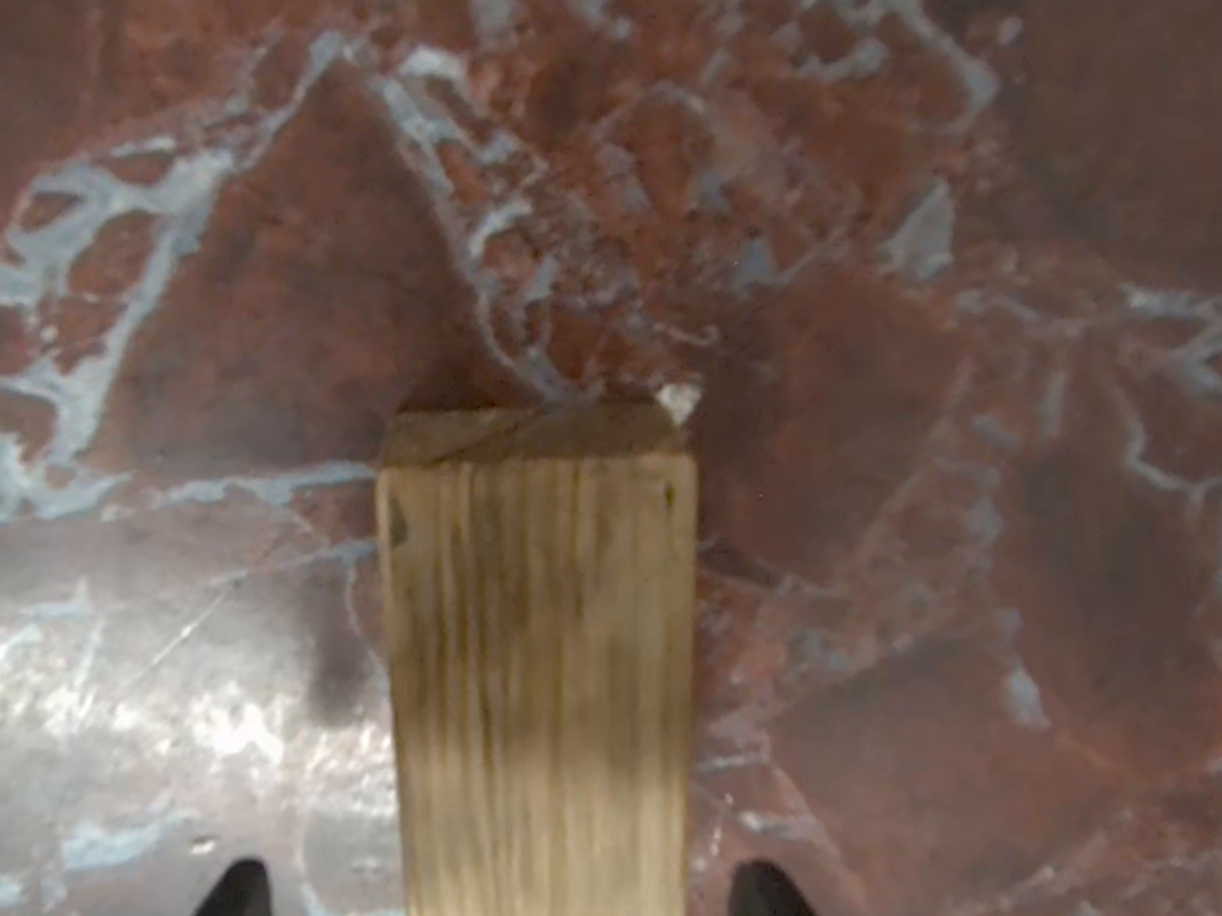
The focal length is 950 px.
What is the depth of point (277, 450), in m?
0.102
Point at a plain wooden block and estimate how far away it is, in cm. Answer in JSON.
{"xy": [531, 508], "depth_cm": 8.8}
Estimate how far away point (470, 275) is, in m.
0.097
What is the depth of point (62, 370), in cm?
10.0
